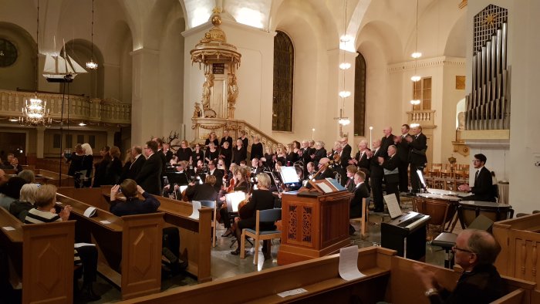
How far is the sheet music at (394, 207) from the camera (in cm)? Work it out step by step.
Endpoints: (388, 194), (397, 217)
Actual size: about 29.8 cm
Apparent size = sqrt((397 - 388)^2 + (217 - 194)^2) = 25 px
Focal length: about 410 px
Distance = focal length * actual size / apparent size = 410 * 29.8 / 25 = 488.7 cm
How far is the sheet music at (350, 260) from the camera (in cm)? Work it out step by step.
Endpoints: (345, 247), (353, 280)
Actual size: about 24.7 cm
Apparent size = sqrt((353 - 345)^2 + (280 - 247)^2) = 34 px
Distance = focal length * actual size / apparent size = 410 * 24.7 / 34 = 297.9 cm
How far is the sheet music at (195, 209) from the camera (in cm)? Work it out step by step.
Endpoints: (197, 200), (194, 219)
Actual size: about 23.6 cm
Apparent size = sqrt((197 - 194)^2 + (219 - 200)^2) = 19 px
Distance = focal length * actual size / apparent size = 410 * 23.6 / 19 = 509.3 cm
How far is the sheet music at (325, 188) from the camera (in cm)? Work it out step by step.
Endpoints: (316, 183), (333, 191)
Actual size: about 23.1 cm
Apparent size = sqrt((333 - 316)^2 + (191 - 183)^2) = 19 px
Distance = focal length * actual size / apparent size = 410 * 23.1 / 19 = 498.5 cm
